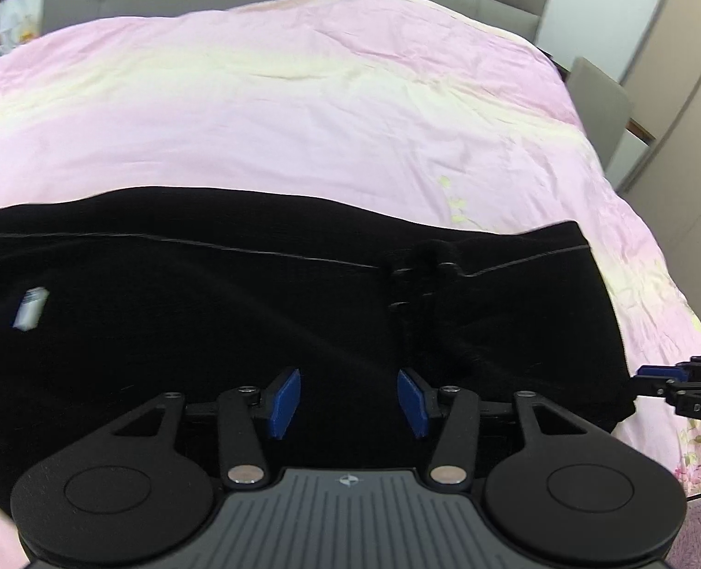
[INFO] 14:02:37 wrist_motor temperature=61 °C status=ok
> Camera-wise, the spot at 512,66 or the spot at 633,190, which is closer?
The spot at 512,66 is the nearer one.
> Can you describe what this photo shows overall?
A piece of black fabric, partly folded at one end, is spread out on a pastel surface that looks like a bed. Black gripper parts with blue tips are visible along the bottom edge, and part of another similar device shows at the right. Some furniture can be seen in the background.
> How far away from the viewer does the spot at 231,376 sit?
Approximately 0.205 m.
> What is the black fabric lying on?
The black fabric is lying on a pink and yellow cloth.
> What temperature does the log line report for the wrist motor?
61 °C
> Who's closer to the camera, the spot at 425,169 or the point located at 600,104?
The nearer one is the spot at 425,169.
> The spot at 250,127 closer than 0.2 m to the lens? True or false?
False.
